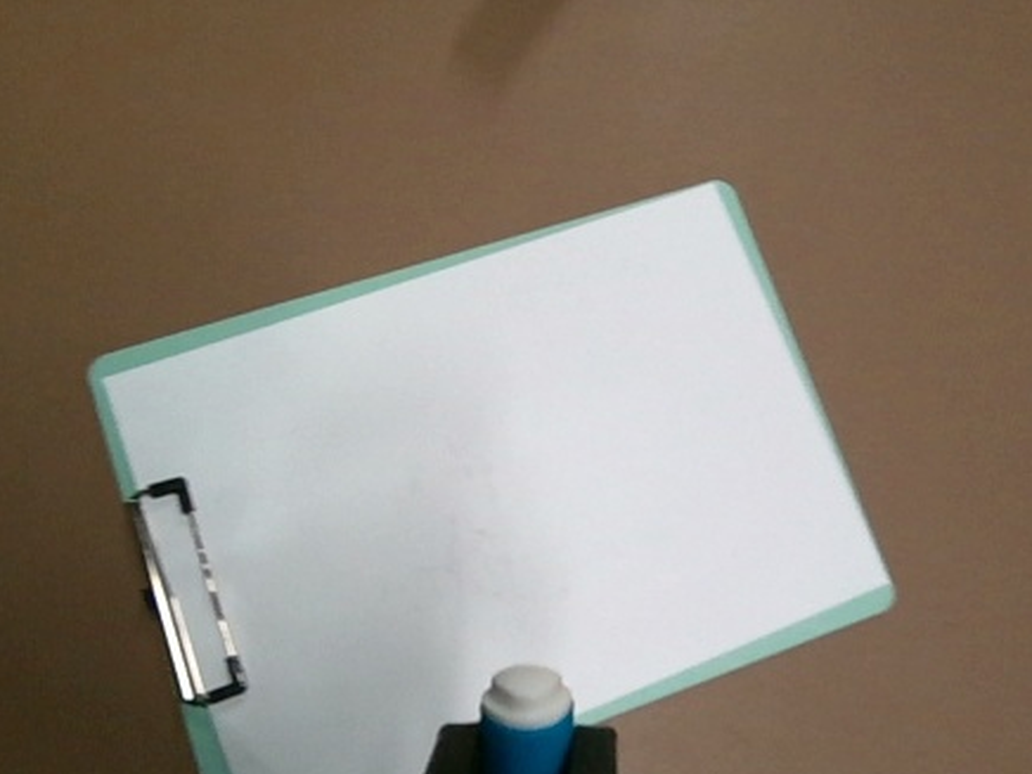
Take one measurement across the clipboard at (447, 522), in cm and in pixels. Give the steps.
Real size ~ 30.8 cm
Endpoints: (158, 609), (822, 410)
Size in the image = sqrt((822 - 158)**2 + (609 - 410)**2) = 693 px
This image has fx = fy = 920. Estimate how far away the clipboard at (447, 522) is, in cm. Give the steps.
Distance = focal length * real size / size in the image = 920 * 30.8 / 693 = 40.9 cm
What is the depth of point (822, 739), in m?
0.41
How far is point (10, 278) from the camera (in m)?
0.40
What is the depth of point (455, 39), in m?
0.45
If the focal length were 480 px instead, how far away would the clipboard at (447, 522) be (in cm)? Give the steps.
Distance = focal length * real size / size in the image = 480 * 30.8 / 693 = 21.3 cm
